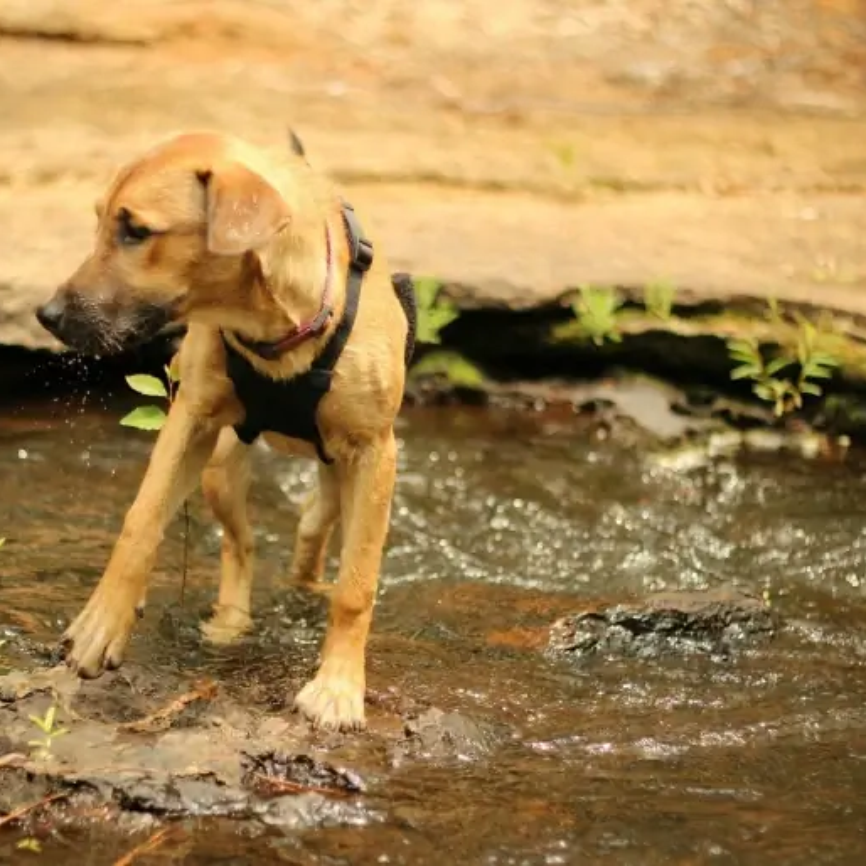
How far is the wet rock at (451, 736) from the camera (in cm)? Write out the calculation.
Endpoints: (403, 731), (497, 736)
Physical span ~ 23.7 cm
Apparent span = sqrt((497 - 403)**2 + (736 - 731)**2) = 94 px
Focal length ~ 1570 px
Depth = focal length * physical span / apparent span = 1570 * 23.7 / 94 = 395.8 cm
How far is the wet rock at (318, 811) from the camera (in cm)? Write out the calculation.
Endpoints: (259, 819), (376, 812)
Physical span ~ 26.6 cm
Apparent span = sqrt((376 - 259)**2 + (819 - 812)**2) = 117 px
Depth = focal length * physical span / apparent span = 1570 * 26.6 / 117 = 356.9 cm
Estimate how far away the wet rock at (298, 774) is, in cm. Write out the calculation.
Endpoints: (245, 767), (362, 779)
Physical span ~ 27.7 cm
Apparent span = sqrt((362 - 245)**2 + (779 - 767)**2) = 118 px
Depth = focal length * physical span / apparent span = 1570 * 27.7 / 118 = 368.6 cm
